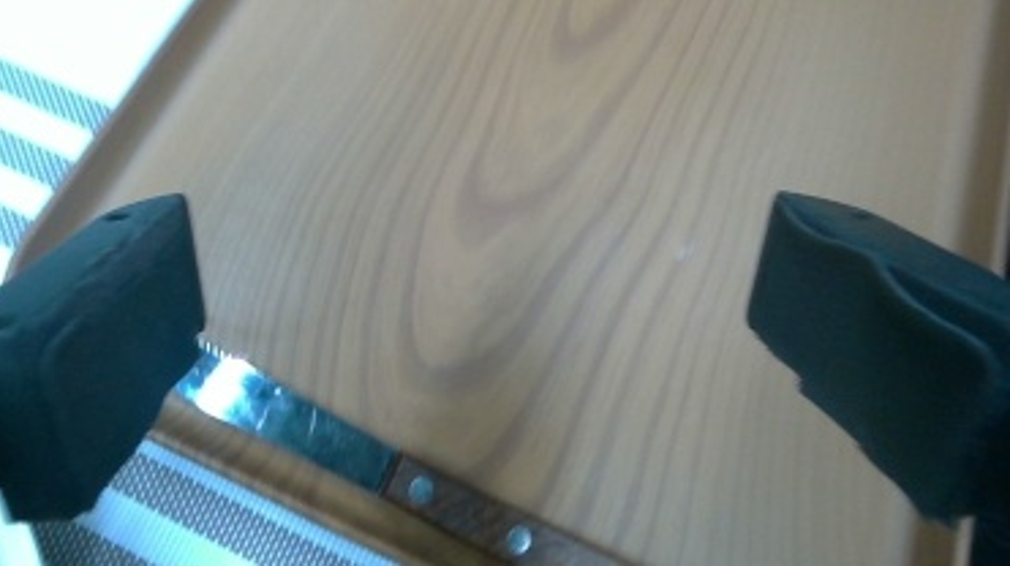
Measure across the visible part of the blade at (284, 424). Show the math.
True span ~ 1.5 cm
Edge pixels: (275, 444), (300, 395)
Span in the image = sqrt((300 - 275)**2 + (444 - 395)**2) = 55 px
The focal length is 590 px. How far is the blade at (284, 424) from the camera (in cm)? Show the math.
Depth = focal length * true span / span in the image = 590 * 1.5 / 55 = 16.1 cm
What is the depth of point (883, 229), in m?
0.074
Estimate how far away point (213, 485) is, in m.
0.163
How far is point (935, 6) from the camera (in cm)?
22.3
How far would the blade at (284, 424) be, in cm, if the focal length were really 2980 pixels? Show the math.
Depth = focal length * true span / span in the image = 2980 * 1.5 / 55 = 81.3 cm
